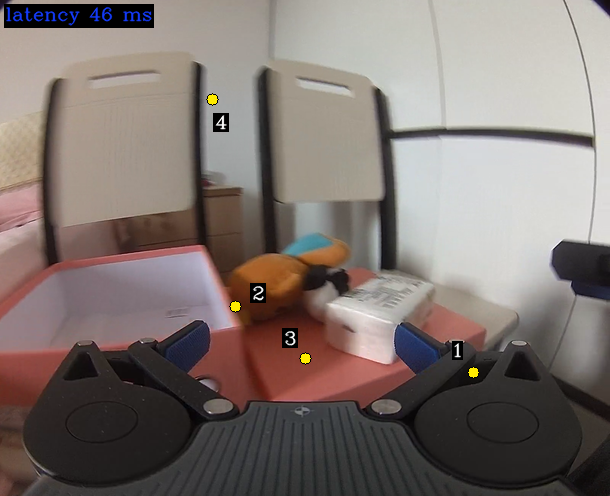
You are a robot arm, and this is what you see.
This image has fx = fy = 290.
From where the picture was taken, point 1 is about 80 mm away.
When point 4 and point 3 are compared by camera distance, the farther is point 4.
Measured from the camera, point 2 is 343 mm away.
